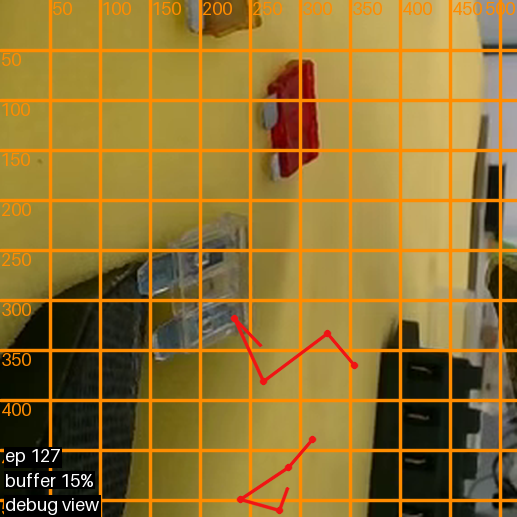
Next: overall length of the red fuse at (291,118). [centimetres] 2.0
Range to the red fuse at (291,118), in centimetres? 13.0
